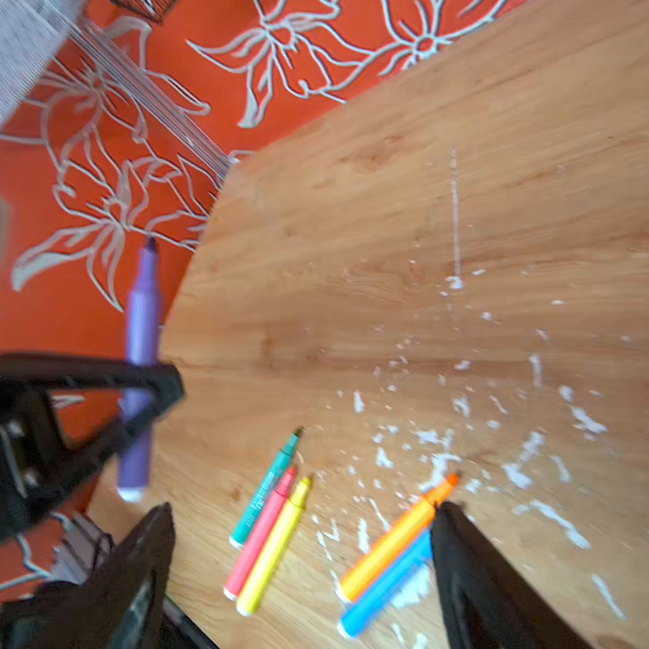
If this photo were rotated a full 360 degrees, would the orange pen at x=392, y=544 end up to the left or right of the green pen at x=280, y=463? Answer: right
To set a cup down right next to the purple pen at x=144, y=298, which side of the image should it go on, left or right? Answer: left
Reading this image like a line of Arabic text, which would you reach first, the pink-red pen at x=273, y=505 or the purple pen at x=144, y=298? Answer: the pink-red pen
From the viewpoint of someone facing the lens, which side is the pink-red pen at x=273, y=505 on when compared to the orange pen at x=392, y=544, right or left? Answer: right
A shout from the camera bounces off each object. Which of the purple pen at x=144, y=298 or the orange pen at x=392, y=544 sends its echo back slower? Answer: the orange pen
If a horizontal line swept down the image from its top edge, which would it touch first, the purple pen at x=144, y=298 or the blue pen at x=360, y=616? Answer: the purple pen
